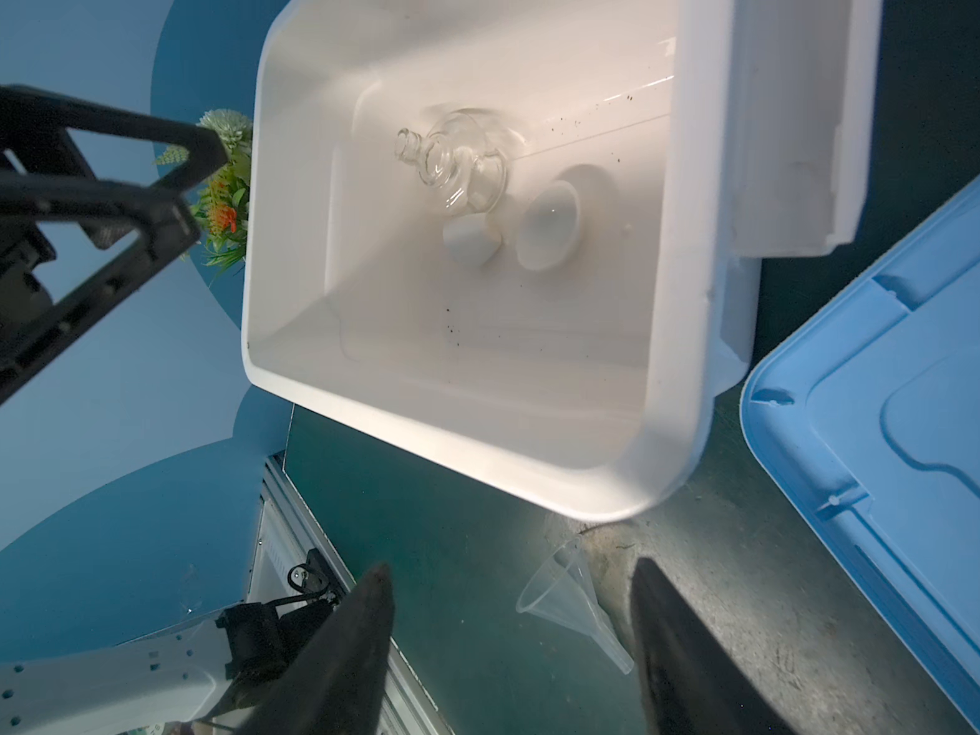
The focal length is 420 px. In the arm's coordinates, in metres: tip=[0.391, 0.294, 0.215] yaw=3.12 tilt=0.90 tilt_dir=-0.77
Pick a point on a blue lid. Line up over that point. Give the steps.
Blue lid: at (921, 409)
Going straight down, the gripper lands at: (735, 463)
Offset right in the image: about 0.079 m
Offset up in the image: about 0.032 m
Image right, in the arm's axes = (cos(yaw), sin(yaw)) = (cos(3.12), sin(3.12)) = (-1.000, 0.022)
Image up, in the arm's axes = (-sin(yaw), cos(yaw)) = (-0.022, -1.000)
Move = offset right * image right + offset up * image up = 0.079 * (-1.000, 0.022) + 0.032 * (-0.022, -1.000) = (-0.080, -0.030) m
New position = tip + move = (0.391, 0.294) + (-0.080, -0.030) = (0.311, 0.264) m
Length of the move = sqrt((-0.080)^2 + (-0.030)^2) = 0.085 m
Lined up already (within 0.02 m)? 0.085 >= 0.02, so no
